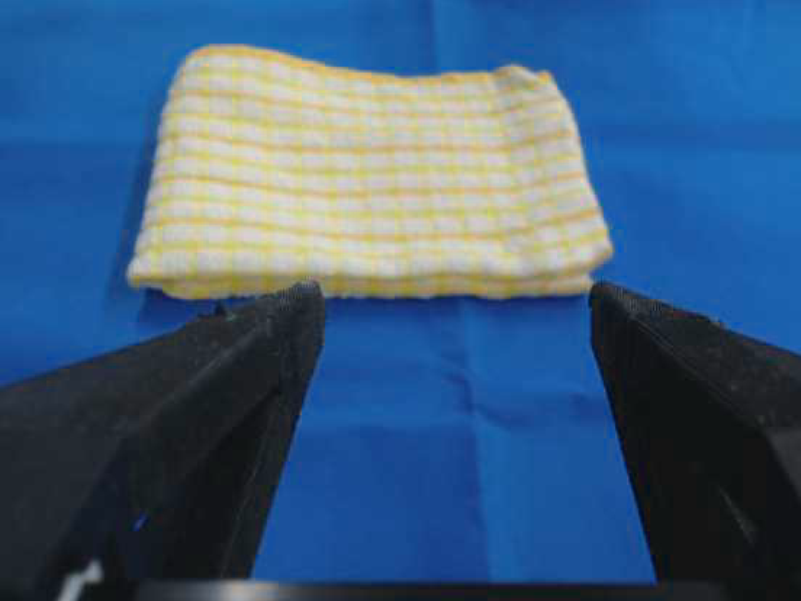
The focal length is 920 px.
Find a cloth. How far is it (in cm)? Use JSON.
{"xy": [356, 182], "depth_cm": 39.5}
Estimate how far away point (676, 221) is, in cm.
40.5
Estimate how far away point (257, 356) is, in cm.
12.4
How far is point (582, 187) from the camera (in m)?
0.392
